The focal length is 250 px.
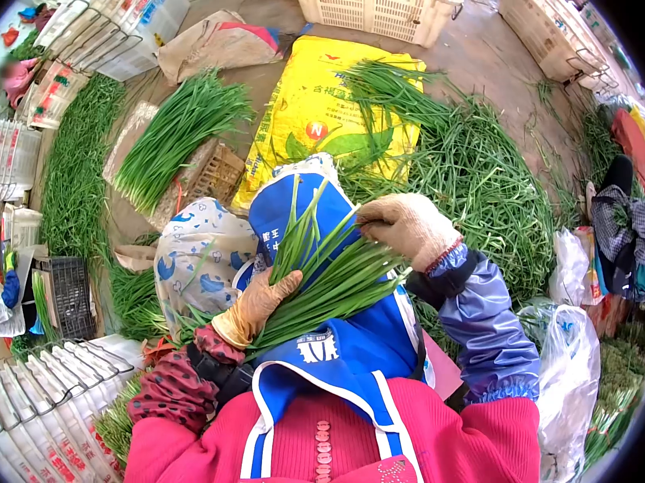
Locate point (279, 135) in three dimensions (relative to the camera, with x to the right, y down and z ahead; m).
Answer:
(-0.148, -0.380, 0.815)

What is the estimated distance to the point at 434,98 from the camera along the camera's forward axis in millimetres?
786

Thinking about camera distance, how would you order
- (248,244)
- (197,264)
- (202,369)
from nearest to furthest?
(202,369) < (197,264) < (248,244)

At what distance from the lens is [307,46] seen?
0.783 meters

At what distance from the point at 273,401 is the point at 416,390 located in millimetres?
159

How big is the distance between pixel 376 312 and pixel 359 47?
100.9 centimetres

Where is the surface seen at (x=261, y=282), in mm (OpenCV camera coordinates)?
(-86, 59, 342)

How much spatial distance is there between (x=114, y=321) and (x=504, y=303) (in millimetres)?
1454

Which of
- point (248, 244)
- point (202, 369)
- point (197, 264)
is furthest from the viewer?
point (248, 244)

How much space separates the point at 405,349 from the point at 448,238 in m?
0.177

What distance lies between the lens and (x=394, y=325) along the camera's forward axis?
0.368 meters

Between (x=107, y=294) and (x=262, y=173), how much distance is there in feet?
3.282

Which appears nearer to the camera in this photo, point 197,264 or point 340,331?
point 340,331

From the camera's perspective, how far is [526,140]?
788mm

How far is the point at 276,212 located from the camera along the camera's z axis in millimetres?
406

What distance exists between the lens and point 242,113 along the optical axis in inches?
24.36

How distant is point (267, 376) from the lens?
0.195 metres

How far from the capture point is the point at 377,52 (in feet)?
2.543

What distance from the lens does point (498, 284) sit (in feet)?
0.839

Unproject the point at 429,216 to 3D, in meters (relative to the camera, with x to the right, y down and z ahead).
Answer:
(0.135, -0.032, 0.290)

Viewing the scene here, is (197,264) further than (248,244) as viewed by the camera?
No

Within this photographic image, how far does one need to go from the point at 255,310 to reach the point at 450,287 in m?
0.252
